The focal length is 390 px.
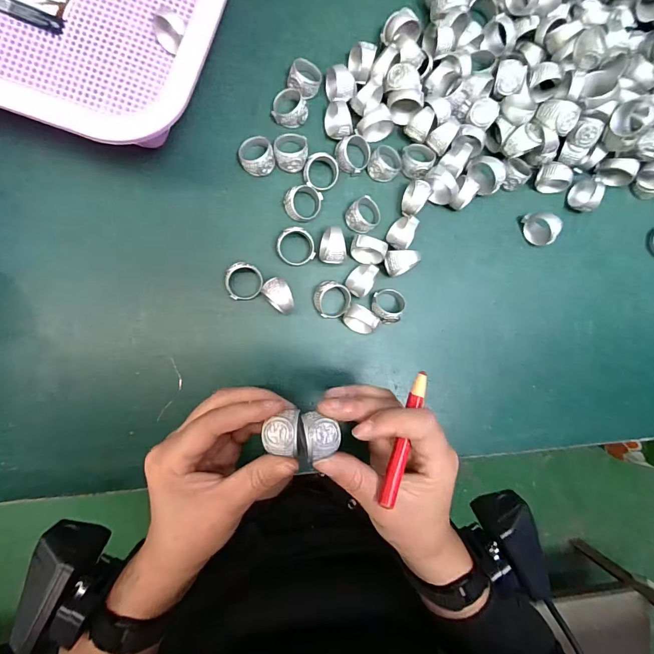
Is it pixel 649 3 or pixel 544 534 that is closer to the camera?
pixel 649 3

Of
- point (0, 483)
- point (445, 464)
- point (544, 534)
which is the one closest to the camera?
point (445, 464)

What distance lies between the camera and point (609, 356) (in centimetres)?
32.6

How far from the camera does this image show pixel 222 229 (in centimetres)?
28.5

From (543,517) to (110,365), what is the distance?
1.242 metres

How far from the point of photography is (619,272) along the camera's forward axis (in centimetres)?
32.3

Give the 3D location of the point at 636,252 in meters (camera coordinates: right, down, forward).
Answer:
(0.263, -0.063, 0.328)

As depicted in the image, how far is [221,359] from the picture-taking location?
11.06 inches

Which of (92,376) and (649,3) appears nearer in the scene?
(92,376)

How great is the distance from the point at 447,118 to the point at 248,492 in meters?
0.287

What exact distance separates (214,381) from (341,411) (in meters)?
0.118

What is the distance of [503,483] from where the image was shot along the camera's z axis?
1068 millimetres

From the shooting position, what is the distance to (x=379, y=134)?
0.972 ft

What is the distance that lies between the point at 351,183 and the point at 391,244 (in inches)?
2.30

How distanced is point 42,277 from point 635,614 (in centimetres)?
131.4

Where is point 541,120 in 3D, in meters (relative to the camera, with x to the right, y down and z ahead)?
(0.155, -0.149, 0.279)

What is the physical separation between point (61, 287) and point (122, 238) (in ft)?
0.175

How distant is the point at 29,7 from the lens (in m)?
0.264

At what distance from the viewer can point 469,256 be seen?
1.027 feet

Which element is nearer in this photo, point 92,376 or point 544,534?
point 92,376

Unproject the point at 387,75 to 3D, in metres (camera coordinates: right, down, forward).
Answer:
(0.044, -0.183, 0.282)

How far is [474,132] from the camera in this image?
29.0 centimetres

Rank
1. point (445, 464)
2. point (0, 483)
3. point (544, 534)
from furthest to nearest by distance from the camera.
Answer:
point (544, 534), point (0, 483), point (445, 464)
